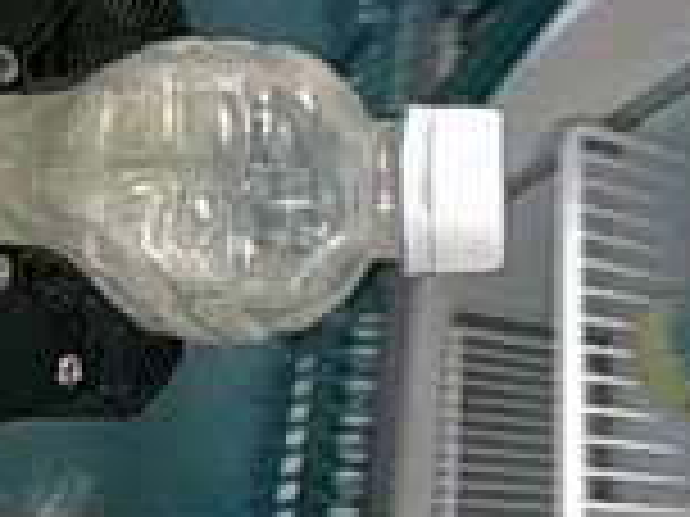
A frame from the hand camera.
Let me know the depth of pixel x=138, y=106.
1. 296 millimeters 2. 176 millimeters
2. 176 millimeters

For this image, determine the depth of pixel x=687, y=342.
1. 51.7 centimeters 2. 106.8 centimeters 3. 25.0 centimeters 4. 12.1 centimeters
1. 51.7 centimeters

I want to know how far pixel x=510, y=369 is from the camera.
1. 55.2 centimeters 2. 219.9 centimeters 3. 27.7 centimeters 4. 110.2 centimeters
4. 110.2 centimeters

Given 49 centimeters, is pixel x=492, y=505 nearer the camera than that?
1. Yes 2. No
2. No

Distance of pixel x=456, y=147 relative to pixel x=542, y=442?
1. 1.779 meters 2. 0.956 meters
2. 0.956 meters

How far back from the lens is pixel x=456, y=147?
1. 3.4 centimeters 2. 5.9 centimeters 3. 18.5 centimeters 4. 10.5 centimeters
3. 18.5 centimeters

